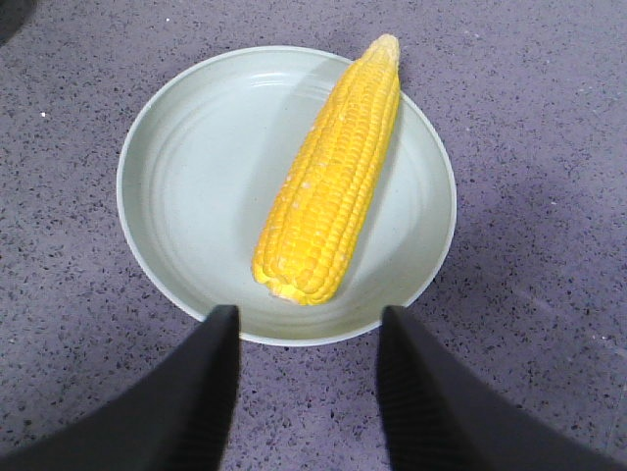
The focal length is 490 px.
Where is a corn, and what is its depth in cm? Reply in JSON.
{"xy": [308, 239], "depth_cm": 23.8}
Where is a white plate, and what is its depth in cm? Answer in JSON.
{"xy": [210, 149], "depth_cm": 29.9}
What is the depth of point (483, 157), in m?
0.34
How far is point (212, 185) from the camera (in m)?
0.29
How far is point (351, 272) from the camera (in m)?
0.28
